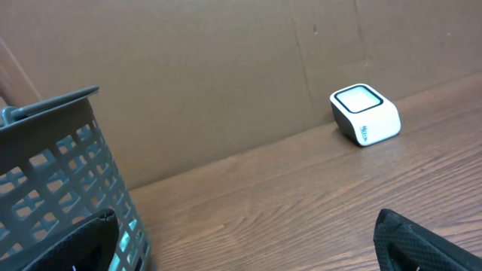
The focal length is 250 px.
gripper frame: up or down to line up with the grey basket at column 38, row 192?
down
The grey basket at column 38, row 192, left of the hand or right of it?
left
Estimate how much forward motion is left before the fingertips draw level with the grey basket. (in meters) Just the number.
0.096
